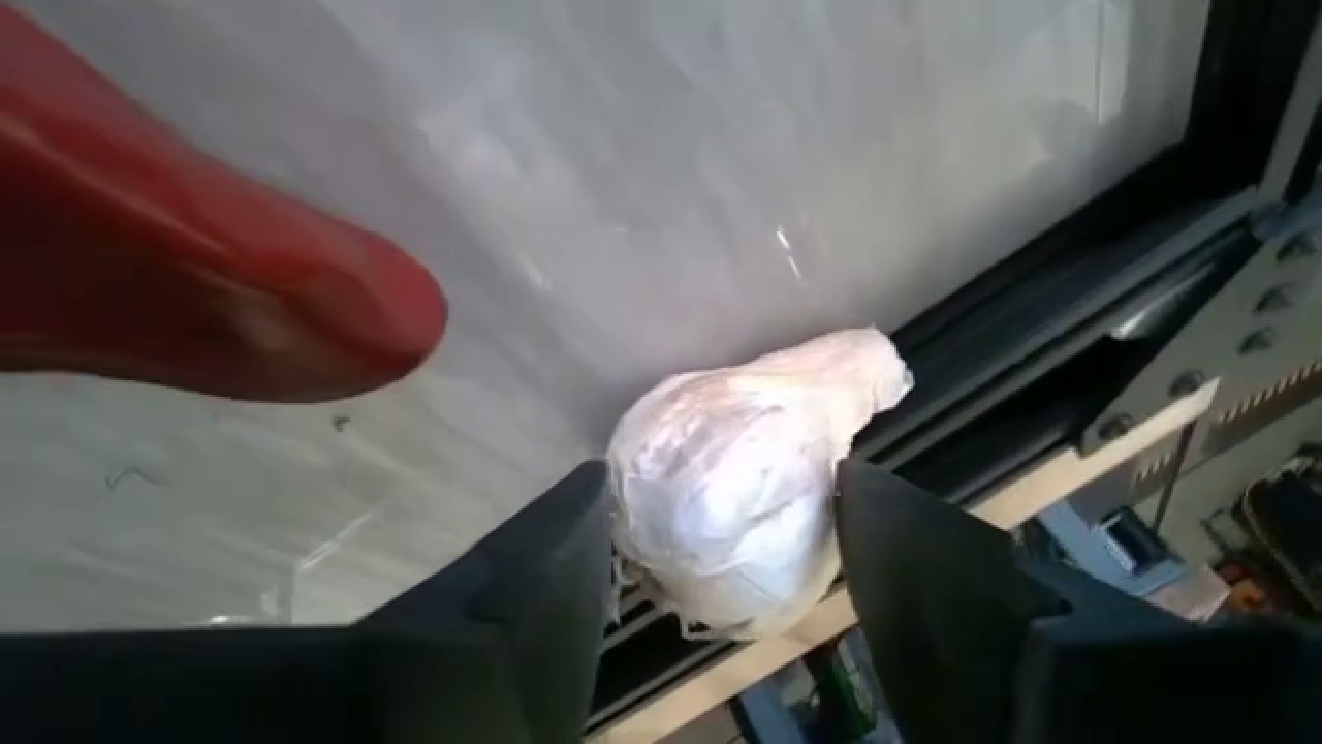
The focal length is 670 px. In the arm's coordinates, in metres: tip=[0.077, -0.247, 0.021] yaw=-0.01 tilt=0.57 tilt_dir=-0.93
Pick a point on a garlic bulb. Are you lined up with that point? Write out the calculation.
Garlic bulb: pixel (746, 480)
Going straight down, the gripper lands at: (737, 487)
Error right in the picture: about -0.001 m
Error up in the picture: about 0.008 m
Picture right, in the arm's axes = (cos(yaw), sin(yaw)) = (cos(-0.01), sin(-0.01)) = (1.000, -0.010)
Picture up, in the arm's axes = (-sin(yaw), cos(yaw)) = (0.010, 1.000)
Move = error right * picture right + error up * picture up = -0.001 * (1.000, -0.010) + 0.008 * (0.010, 1.000) = (-0.001, 0.008) m
Goal = tip + move = (0.077, -0.247) + (-0.001, 0.008) = (0.076, -0.239) m
Length of the move = sqrt((-0.001)^2 + 0.008^2) = 0.008 m
Lined up (within 0.02 m)? 0.008 < 0.02, so yes
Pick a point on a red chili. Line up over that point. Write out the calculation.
Red chili: pixel (186, 261)
Going straight down, the gripper lands at: (737, 487)
Error right in the picture: about -0.055 m
Error up in the picture: about 0.056 m
Picture right, in the arm's axes = (cos(yaw), sin(yaw)) = (cos(-0.01), sin(-0.01)) = (1.000, -0.010)
Picture up, in the arm's axes = (-sin(yaw), cos(yaw)) = (0.010, 1.000)
Move = error right * picture right + error up * picture up = -0.055 * (1.000, -0.010) + 0.056 * (0.010, 1.000) = (-0.054, 0.057) m
Goal = tip + move = (0.077, -0.247) + (-0.054, 0.057) = (0.023, -0.190) m
Length of the move = sqrt((-0.054)^2 + 0.057^2) = 0.079 m
Lined up already (within 0.02 m)? 0.079 >= 0.02, so no
